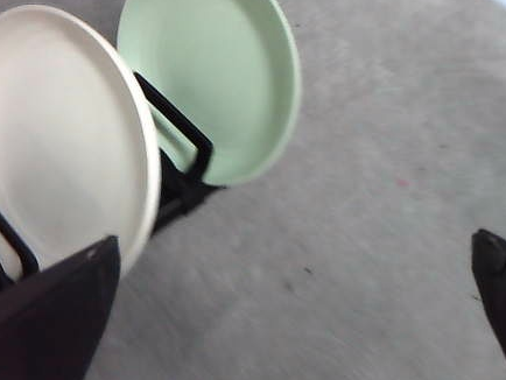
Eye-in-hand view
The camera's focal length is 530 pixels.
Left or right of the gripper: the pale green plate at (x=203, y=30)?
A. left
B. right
A.
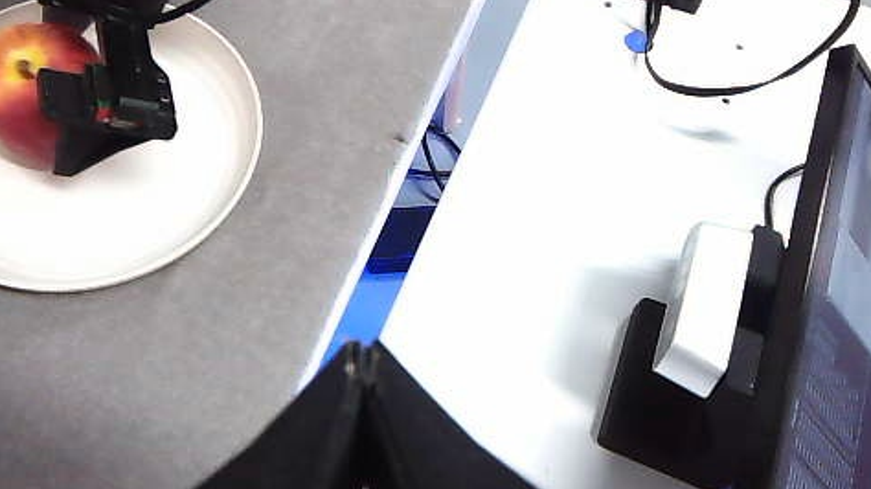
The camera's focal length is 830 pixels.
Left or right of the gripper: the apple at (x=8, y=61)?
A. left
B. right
A.
